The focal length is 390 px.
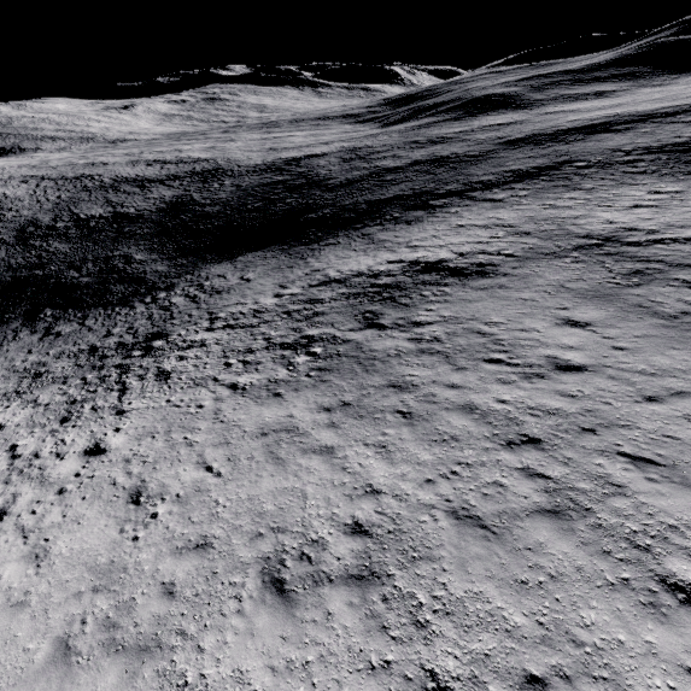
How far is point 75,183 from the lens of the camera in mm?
78067

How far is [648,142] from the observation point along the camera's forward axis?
34.1m

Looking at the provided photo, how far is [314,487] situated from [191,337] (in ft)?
60.7

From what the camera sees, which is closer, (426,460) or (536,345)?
(426,460)

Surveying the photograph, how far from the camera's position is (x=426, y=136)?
6739cm

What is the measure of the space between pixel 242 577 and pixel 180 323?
78.9ft

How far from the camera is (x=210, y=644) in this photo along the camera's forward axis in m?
6.90

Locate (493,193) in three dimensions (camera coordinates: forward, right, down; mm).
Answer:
(33448, 12938, -13176)

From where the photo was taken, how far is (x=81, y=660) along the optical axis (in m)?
7.25

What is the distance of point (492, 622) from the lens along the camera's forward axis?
6.06 metres

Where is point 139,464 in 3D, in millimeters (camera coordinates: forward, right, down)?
(13127, -6899, 4023)

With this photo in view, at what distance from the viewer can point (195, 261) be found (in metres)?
43.4

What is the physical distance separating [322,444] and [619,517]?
24.1ft

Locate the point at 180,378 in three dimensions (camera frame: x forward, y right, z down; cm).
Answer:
(1954, -821, 165)

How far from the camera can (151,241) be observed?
5089 cm

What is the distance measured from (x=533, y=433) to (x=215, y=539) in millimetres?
8251

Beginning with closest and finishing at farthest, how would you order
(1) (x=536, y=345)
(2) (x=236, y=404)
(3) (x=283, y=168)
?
1. (1) (x=536, y=345)
2. (2) (x=236, y=404)
3. (3) (x=283, y=168)

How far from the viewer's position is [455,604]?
646 cm

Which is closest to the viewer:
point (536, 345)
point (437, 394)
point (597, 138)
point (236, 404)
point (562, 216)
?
point (437, 394)

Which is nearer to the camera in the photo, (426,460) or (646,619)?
(646,619)

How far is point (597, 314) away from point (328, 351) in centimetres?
1072

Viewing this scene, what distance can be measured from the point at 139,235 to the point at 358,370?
1971 inches

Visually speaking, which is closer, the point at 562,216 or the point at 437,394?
the point at 437,394
